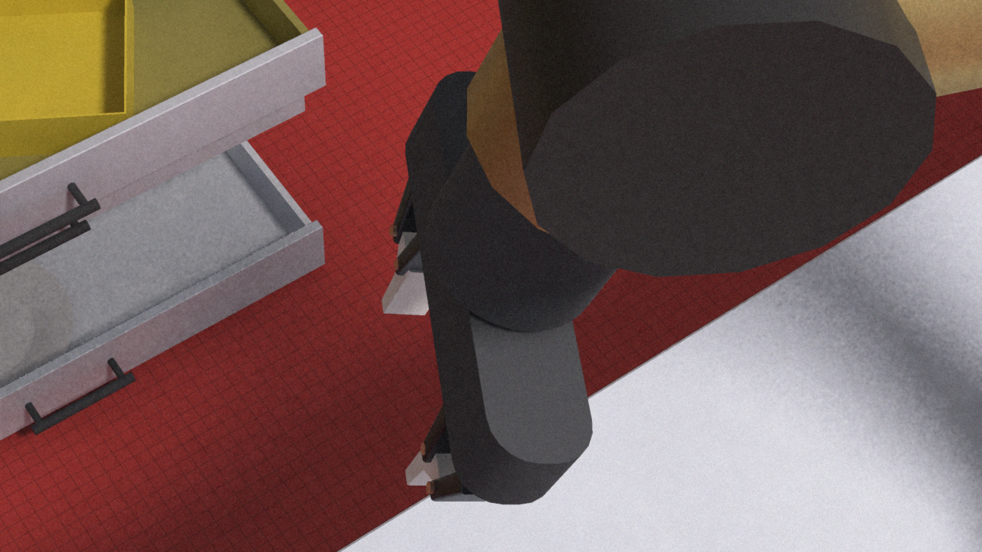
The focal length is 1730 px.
The distance from the camera to the spot at <769, 422> is 3.5 ft.
From the spot at <209, 452> to the spot at <729, 232> it is 4.6 ft.
Between the spot at <209, 452> and the spot at <729, 232>, the more distant from the lens is the spot at <209, 452>.
Between the spot at <487, 478> and the spot at <743, 274>, the nearer to the camera turns out to be the spot at <487, 478>.
The real-world distance between the spot at <487, 478> and the spot at <769, 422> is approximately 1.7 ft.
The spot at <370, 443> sits 6.0 ft from the camera.
